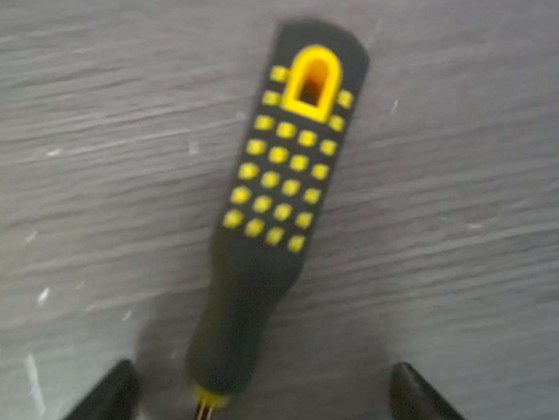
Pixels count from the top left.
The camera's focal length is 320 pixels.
Prompt: Point to the screwdriver. Don't guess: give None if it isn't shown.
Response: (x=285, y=181)

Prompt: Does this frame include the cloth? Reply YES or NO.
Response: NO

